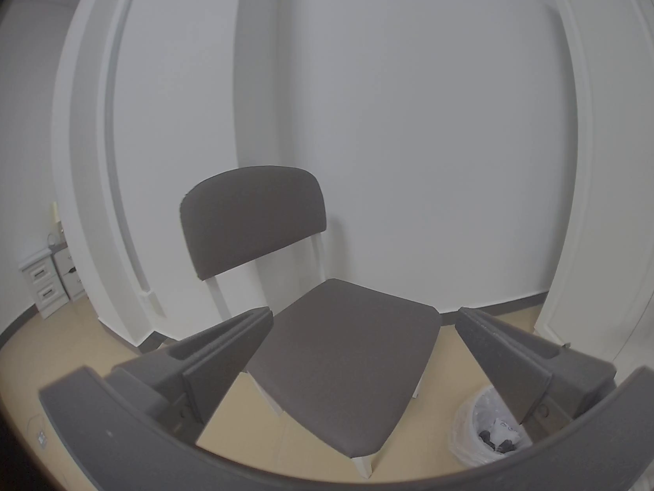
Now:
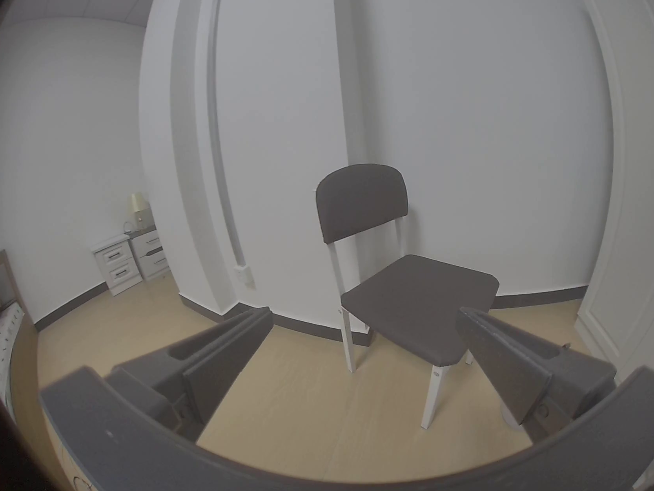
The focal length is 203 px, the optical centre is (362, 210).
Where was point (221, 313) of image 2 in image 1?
[136, 344]
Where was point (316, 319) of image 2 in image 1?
hidden
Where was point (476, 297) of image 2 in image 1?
[409, 344]
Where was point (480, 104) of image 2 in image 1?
[420, 95]
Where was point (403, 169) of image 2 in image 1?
[320, 174]
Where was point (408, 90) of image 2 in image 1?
[334, 76]
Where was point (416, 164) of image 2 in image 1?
[340, 167]
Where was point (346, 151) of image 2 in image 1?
[237, 149]
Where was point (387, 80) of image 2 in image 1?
[310, 64]
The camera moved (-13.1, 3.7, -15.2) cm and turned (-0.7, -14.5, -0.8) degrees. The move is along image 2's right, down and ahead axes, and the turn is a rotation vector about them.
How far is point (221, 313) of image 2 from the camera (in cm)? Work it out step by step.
In image 1: (136, 344)
Lens distortion: too large to triangulate
Estimated depth ≈ 91.7 cm
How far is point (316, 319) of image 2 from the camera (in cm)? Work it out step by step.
In image 1: hidden, so can't triangulate
Estimated depth ≈ 89.1 cm
